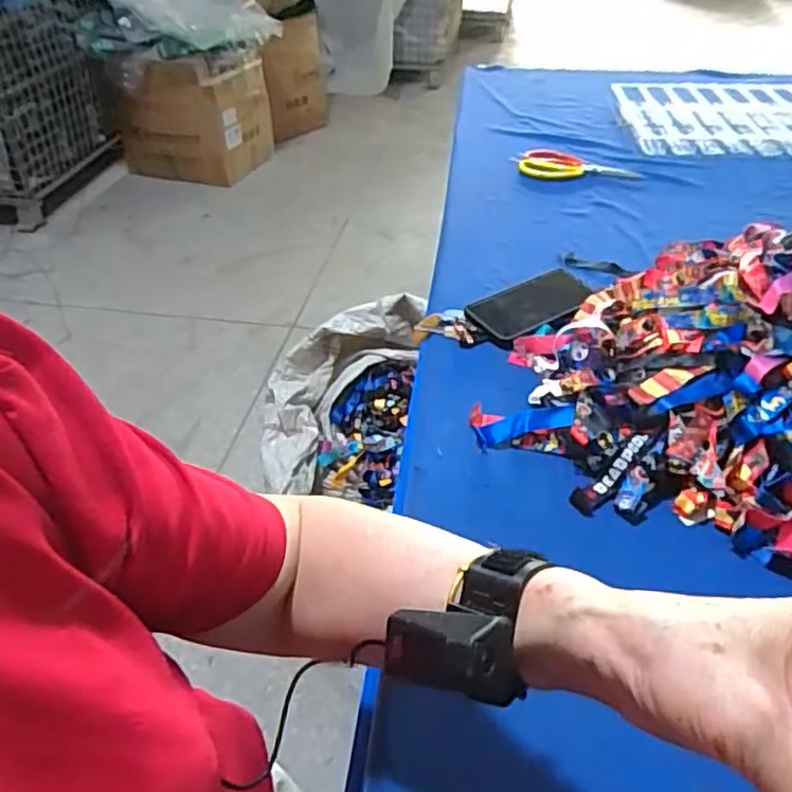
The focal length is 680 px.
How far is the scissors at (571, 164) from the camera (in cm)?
118.0
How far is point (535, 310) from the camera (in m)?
0.818
